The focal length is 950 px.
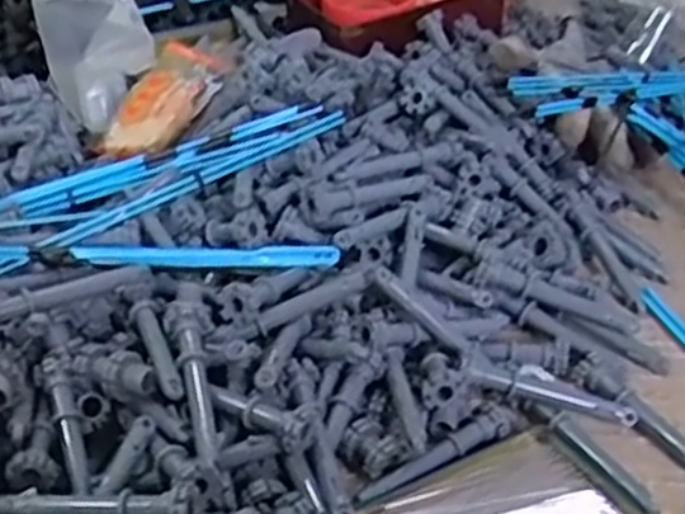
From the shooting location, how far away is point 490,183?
633mm

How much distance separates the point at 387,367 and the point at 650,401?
147 mm

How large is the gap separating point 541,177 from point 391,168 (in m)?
0.10

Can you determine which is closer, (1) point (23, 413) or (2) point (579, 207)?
(1) point (23, 413)

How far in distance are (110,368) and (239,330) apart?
0.227 feet

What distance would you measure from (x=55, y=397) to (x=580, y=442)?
26.0cm

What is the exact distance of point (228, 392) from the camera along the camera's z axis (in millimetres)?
456

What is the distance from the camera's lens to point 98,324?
48.7 centimetres

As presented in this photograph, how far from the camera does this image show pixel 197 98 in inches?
25.46

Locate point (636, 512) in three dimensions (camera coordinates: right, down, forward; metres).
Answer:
(0.138, 0.120, 0.439)

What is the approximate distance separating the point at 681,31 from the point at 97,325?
63.9 centimetres

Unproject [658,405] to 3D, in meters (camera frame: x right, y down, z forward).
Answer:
(0.169, 0.080, 0.507)

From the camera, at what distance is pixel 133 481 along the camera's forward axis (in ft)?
1.42

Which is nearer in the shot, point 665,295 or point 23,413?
point 23,413

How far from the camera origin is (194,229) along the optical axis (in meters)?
0.55

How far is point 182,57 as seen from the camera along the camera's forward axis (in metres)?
0.68

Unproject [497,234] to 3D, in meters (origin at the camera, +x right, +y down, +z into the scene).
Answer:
(0.098, -0.013, 0.606)

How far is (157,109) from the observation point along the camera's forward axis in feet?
2.09

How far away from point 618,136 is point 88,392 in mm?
411

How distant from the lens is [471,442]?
0.47 metres
